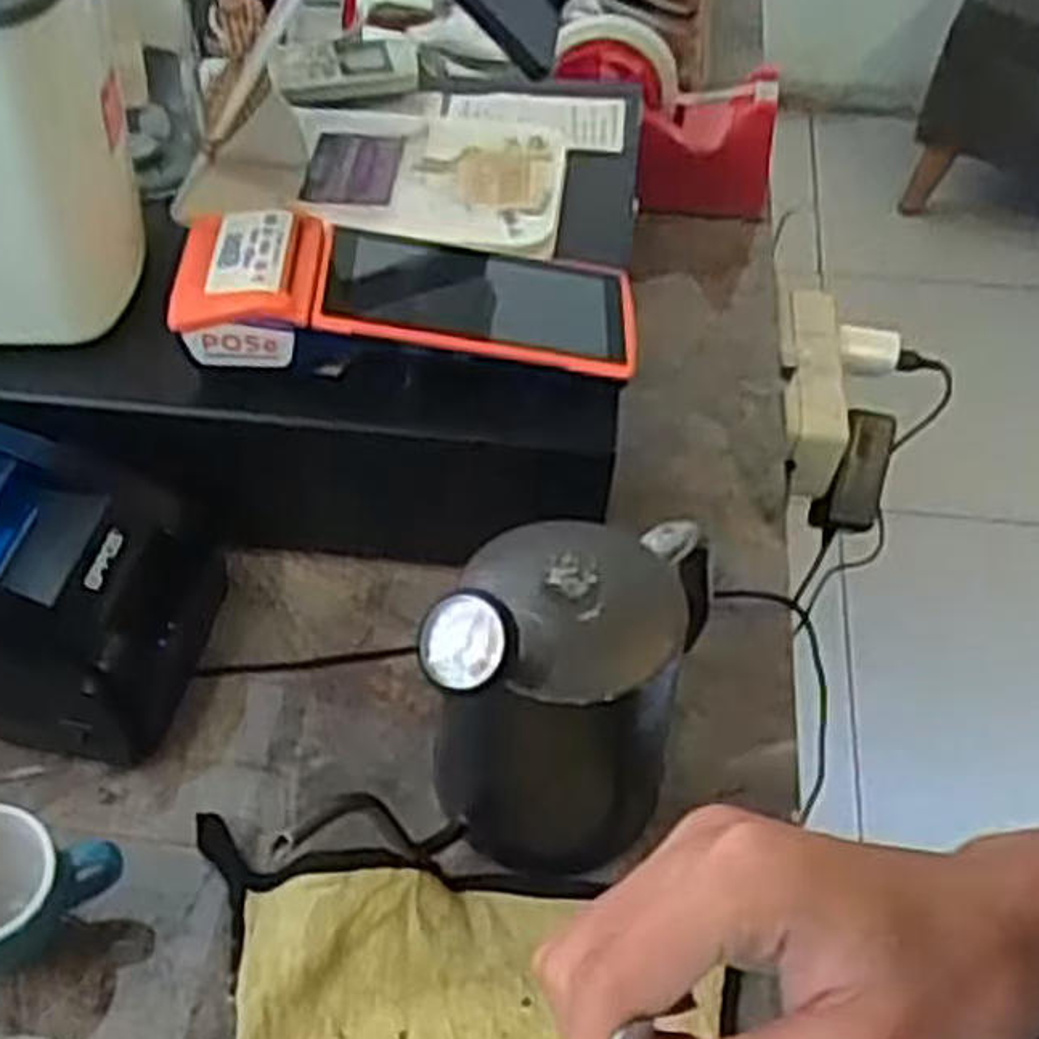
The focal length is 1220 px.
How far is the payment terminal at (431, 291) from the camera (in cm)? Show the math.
Edges: (169, 291), (634, 303)
Actual size: about 22.6 cm
Size in the image = sqrt((634 - 169)^2 + (303 - 291)^2) = 465 px
Depth = focal length * actual size / size in the image = 1220 * 22.6 / 465 = 59.3 cm
